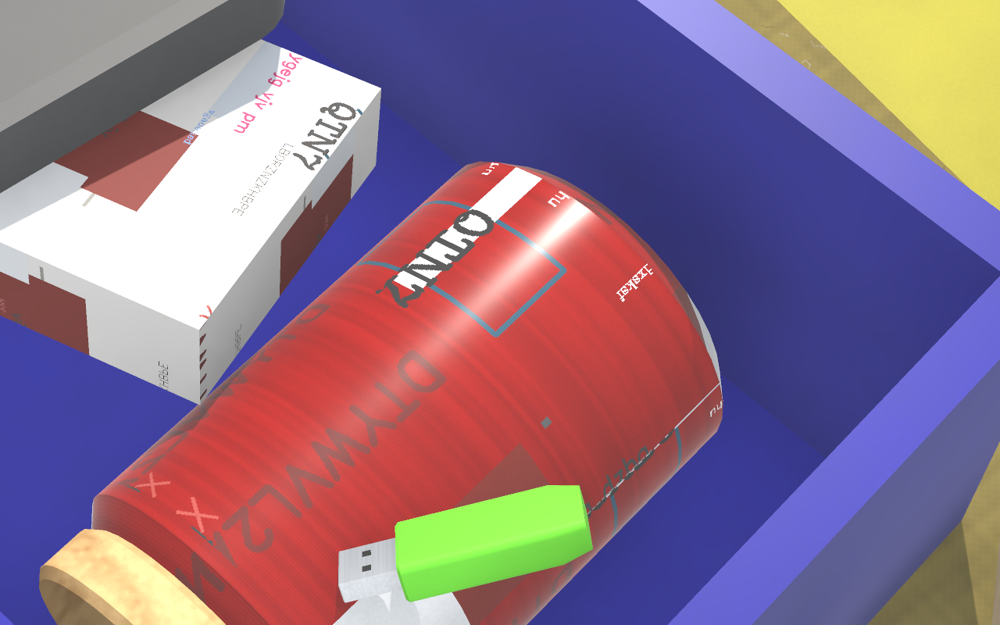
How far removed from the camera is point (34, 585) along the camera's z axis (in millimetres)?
541

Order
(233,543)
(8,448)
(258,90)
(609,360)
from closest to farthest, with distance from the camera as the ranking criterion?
(233,543) → (609,360) → (258,90) → (8,448)

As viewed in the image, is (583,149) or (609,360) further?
(583,149)

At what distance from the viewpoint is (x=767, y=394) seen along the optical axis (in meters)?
0.560

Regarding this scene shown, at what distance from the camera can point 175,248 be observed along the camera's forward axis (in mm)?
487

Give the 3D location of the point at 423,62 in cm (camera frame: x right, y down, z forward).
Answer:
(-1.9, -6.1, 57.4)

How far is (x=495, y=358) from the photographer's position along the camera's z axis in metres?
0.479

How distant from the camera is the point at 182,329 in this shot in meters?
0.477

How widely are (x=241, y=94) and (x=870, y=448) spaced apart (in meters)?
0.168

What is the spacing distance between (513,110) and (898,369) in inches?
4.48

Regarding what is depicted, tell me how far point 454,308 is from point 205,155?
67 millimetres

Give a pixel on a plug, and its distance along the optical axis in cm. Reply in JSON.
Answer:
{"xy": [471, 545], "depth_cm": 44.4}

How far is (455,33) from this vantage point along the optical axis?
21.67 inches

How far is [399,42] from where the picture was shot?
1.889 feet

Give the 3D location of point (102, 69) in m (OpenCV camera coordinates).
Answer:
(-0.083, -0.051, 0.489)

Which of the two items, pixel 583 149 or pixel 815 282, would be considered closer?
pixel 815 282

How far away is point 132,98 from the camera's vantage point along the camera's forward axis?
50.2 cm

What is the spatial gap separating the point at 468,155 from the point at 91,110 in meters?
0.125
